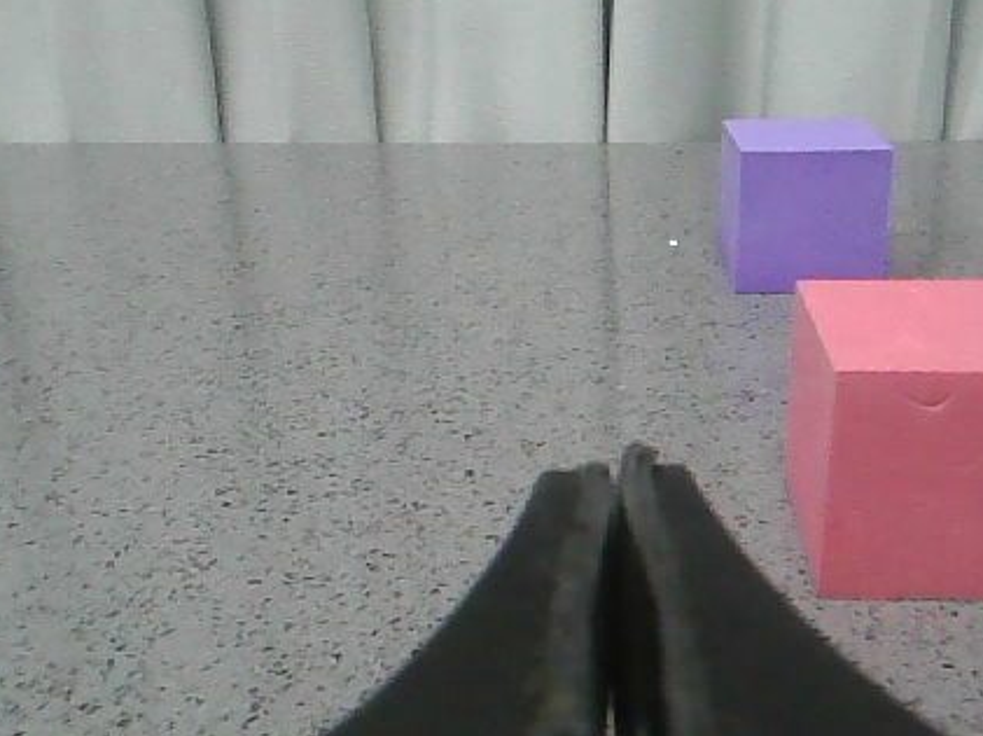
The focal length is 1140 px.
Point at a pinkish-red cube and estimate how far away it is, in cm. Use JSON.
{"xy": [944, 398], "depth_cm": 25.6}
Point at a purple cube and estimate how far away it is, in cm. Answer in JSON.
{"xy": [804, 178], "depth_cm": 44.9}
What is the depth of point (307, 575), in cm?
28.4
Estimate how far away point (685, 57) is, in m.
0.71
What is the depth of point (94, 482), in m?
0.33
